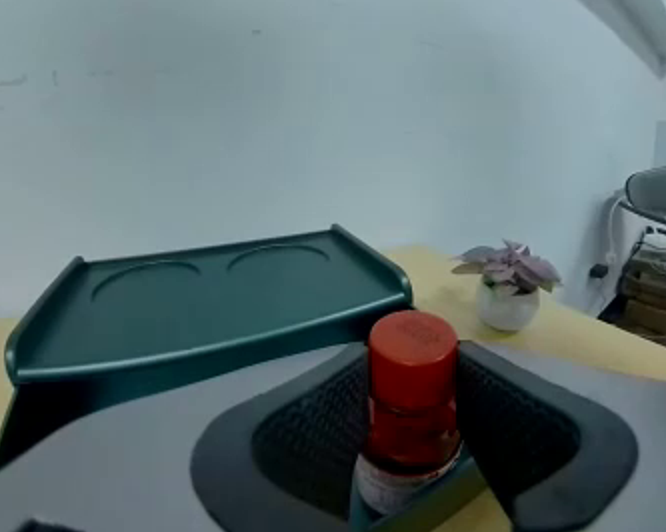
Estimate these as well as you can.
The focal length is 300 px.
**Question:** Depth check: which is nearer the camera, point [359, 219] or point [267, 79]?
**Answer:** point [267, 79]

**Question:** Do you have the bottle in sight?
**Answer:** yes

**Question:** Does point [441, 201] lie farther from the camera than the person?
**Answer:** no person in view

